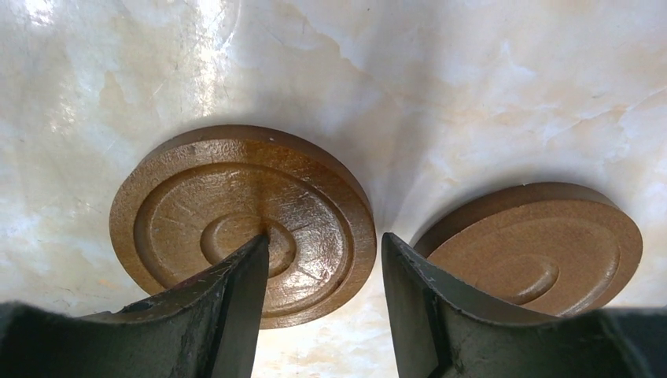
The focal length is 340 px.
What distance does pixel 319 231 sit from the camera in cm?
14.3

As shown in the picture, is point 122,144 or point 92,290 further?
point 92,290

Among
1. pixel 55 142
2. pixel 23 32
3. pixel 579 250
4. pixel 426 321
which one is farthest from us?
pixel 579 250

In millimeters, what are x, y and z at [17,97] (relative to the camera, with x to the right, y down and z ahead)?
(-106, -31, 113)

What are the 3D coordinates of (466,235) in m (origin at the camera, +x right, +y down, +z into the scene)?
(0.055, 0.018, 0.142)

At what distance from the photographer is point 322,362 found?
22.0 centimetres

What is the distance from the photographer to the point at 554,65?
0.114 meters

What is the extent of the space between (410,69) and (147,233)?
0.401ft

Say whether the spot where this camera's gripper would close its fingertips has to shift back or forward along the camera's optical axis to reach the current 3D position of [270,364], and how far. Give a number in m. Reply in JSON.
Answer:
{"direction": "forward", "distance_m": 0.070}

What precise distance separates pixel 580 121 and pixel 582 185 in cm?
3.2

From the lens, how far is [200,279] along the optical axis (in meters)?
0.092

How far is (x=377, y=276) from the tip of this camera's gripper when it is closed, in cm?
4.2

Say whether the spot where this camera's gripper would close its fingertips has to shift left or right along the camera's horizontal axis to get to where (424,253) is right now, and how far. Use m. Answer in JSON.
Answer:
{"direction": "right", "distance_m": 0.044}

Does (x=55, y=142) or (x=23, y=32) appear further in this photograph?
(x=55, y=142)

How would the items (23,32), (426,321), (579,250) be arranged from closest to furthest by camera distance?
(426,321) < (23,32) < (579,250)

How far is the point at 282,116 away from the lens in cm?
12.1

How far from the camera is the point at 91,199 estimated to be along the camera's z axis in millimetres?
138

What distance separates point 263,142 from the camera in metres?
0.120

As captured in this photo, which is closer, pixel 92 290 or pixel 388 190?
pixel 388 190

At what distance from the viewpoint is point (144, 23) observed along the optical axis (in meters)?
0.102

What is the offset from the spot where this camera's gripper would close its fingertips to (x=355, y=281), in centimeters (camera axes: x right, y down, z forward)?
(1.4, 2.2, 1.1)

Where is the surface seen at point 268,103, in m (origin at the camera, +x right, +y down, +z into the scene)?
(-0.023, -0.030, 0.118)

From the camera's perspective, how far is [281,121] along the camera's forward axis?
12.2 cm

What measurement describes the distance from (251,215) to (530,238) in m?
0.120

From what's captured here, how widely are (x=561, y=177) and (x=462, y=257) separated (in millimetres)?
53

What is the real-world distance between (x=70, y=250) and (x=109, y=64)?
95 mm

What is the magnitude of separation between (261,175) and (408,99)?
0.060 metres
